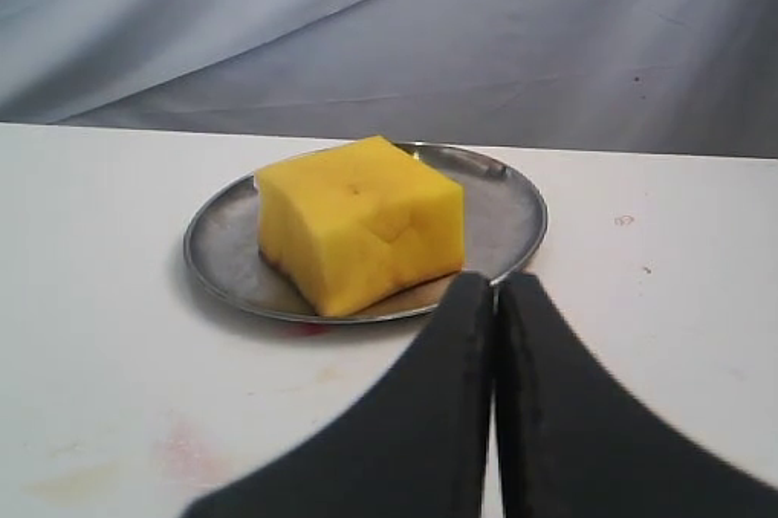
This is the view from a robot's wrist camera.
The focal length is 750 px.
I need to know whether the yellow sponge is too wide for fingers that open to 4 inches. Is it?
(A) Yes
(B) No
(A)
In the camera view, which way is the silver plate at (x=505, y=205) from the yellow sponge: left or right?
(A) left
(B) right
(B)
